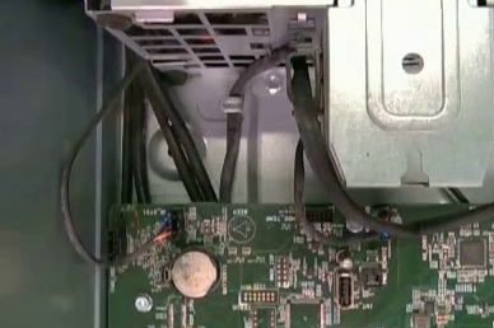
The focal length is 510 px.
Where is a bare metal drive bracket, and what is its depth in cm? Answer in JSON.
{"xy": [410, 106], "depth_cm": 14.6}
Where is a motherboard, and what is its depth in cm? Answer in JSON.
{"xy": [470, 313], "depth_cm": 22.3}
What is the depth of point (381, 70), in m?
0.15
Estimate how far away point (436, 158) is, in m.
0.14
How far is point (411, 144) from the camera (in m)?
0.14
